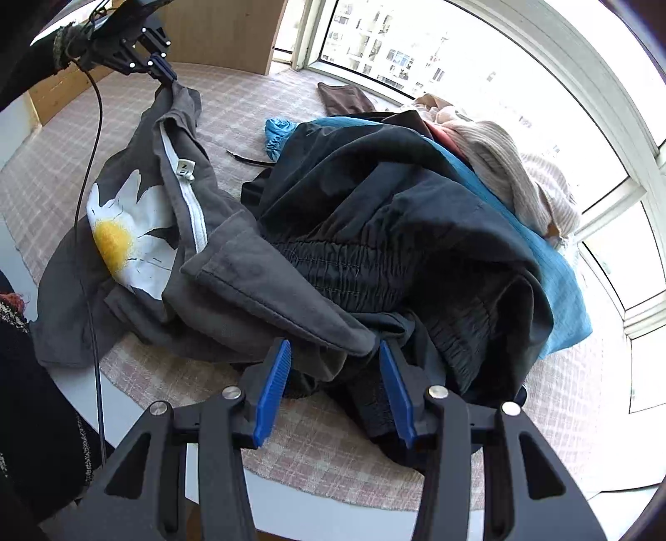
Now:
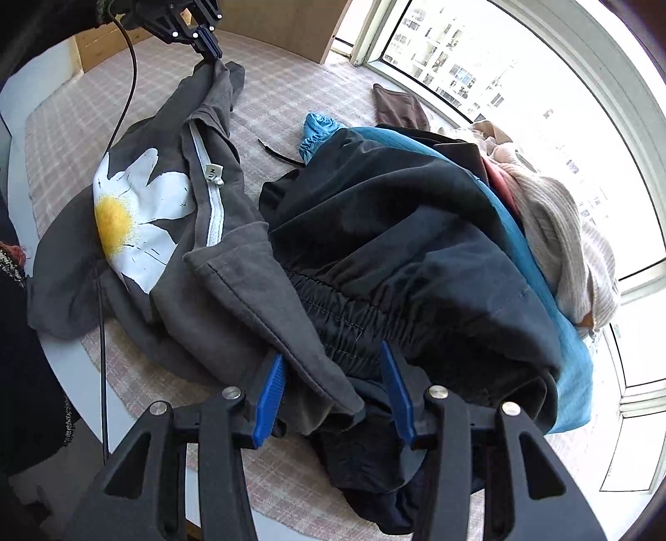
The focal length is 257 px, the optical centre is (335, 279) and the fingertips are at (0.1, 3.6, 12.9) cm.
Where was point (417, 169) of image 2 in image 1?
[371, 135]
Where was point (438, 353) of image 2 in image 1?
[427, 277]
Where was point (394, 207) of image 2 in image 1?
[360, 168]
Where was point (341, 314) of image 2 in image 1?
[338, 260]
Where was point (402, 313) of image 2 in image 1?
[387, 245]
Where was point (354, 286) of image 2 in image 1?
[343, 233]
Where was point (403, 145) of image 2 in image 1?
[355, 123]
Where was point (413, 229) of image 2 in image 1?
[379, 180]
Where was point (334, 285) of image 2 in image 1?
[327, 238]
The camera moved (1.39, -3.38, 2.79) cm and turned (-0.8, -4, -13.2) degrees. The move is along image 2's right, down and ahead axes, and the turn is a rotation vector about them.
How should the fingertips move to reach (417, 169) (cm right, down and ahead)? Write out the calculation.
Match in image 1: (371, 135)
Lens distortion: too large to triangulate
Estimated depth ≈ 13.6 cm
Right of the camera ≈ 4.9 cm
Down from the camera ≈ -6.5 cm
Offset = (right, down, depth) - fingertips = (4.9, -6.5, 13.6) - (0.1, 3.6, 12.9) = (4.8, -10.1, 0.7) cm
Between the fingers? no
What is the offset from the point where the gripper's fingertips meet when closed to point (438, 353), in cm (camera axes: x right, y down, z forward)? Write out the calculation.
Match in image 1: (427, 277)
Lens distortion: too large to triangulate
Estimated depth ≈ 14.4 cm
Right of the camera ≈ 6.3 cm
Down from the camera ≈ 4.5 cm
Offset = (right, down, depth) - fingertips = (6.3, 4.5, 14.4) - (0.1, 3.6, 12.9) = (6.2, 0.9, 1.5) cm
Between the fingers? no
